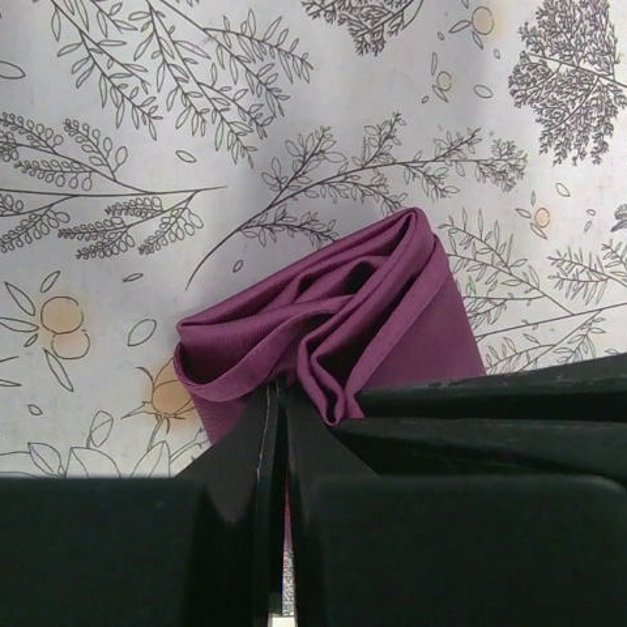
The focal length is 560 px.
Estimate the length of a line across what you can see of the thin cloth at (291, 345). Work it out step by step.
Physical span ≈ 8.6 cm
Endpoints: (184, 383), (457, 287)
Span in pixels = √((457 − 184)² + (383 − 287)²) = 289 px
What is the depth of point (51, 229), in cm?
14.4
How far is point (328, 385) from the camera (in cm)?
13.3
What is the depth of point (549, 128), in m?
0.20
